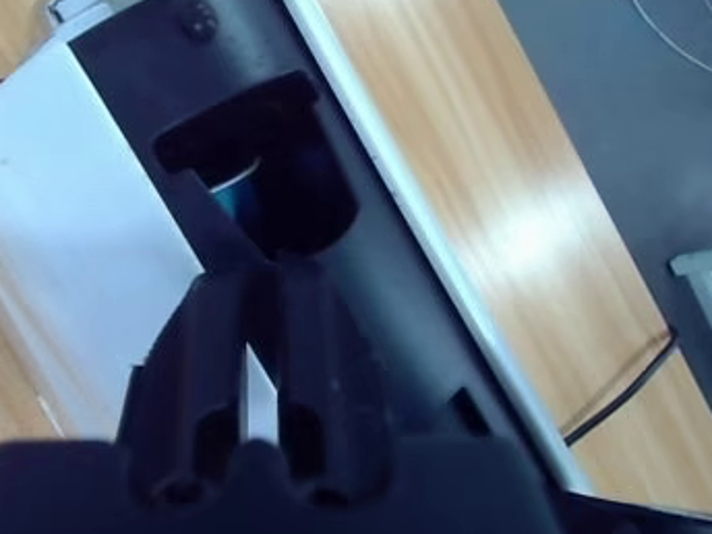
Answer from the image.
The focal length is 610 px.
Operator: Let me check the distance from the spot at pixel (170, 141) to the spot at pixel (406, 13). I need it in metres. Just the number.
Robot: 0.368
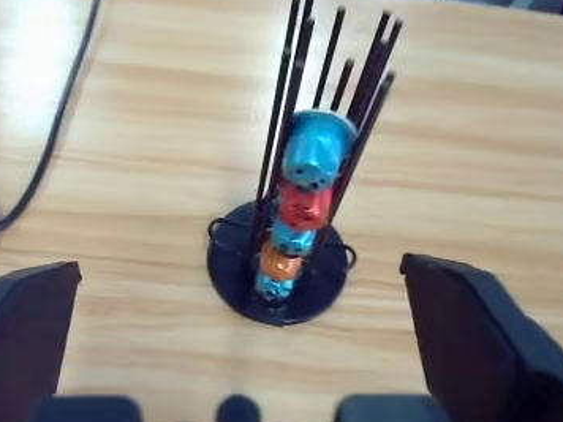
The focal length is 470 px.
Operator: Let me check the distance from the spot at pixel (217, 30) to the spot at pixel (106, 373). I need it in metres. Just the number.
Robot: 0.365
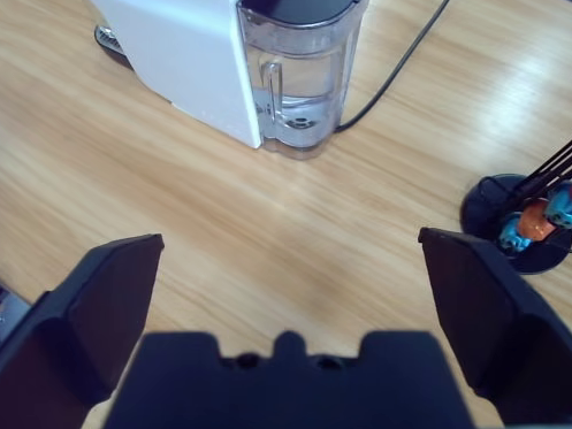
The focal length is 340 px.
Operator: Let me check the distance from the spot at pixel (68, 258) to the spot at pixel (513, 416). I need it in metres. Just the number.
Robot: 0.404
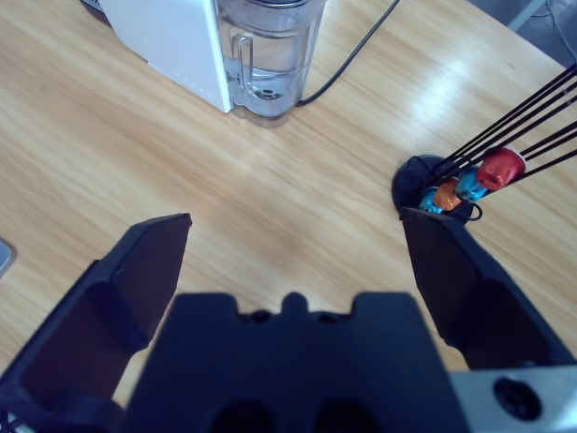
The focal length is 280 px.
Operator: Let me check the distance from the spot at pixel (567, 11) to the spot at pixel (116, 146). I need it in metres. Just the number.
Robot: 2.643
